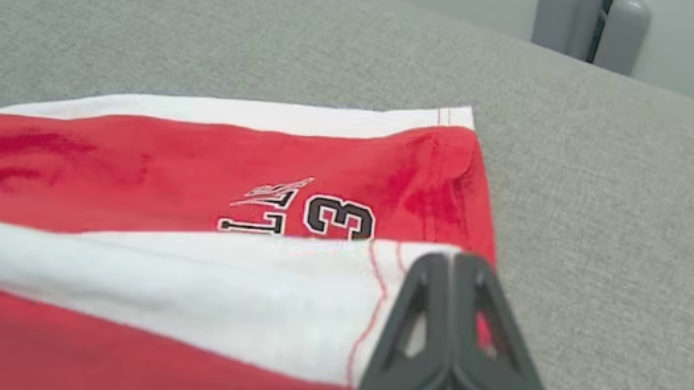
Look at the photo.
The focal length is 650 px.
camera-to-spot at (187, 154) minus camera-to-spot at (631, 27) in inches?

-11.2 inches

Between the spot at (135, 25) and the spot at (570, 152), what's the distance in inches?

9.7 inches

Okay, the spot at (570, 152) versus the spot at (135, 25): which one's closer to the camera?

the spot at (570, 152)

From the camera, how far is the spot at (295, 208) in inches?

10.8 inches

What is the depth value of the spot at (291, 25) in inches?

15.2 inches

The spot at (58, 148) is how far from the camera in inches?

11.8 inches

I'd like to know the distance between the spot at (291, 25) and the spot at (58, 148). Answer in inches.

5.7 inches

